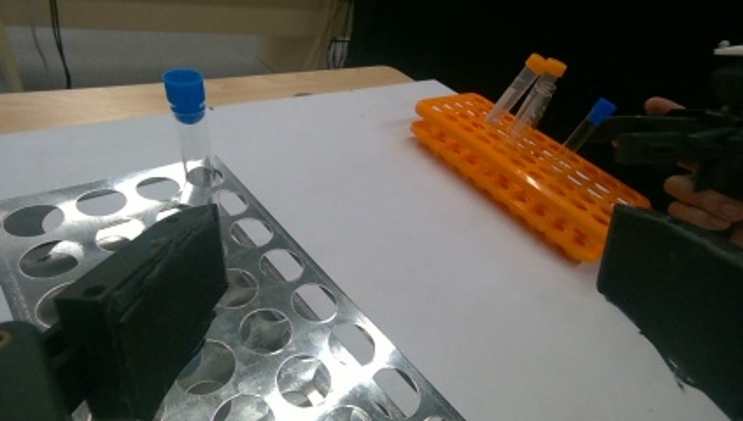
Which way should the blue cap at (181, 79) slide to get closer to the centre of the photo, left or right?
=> right
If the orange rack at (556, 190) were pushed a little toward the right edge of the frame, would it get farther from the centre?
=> yes
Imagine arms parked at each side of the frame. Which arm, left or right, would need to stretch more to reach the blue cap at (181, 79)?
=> right
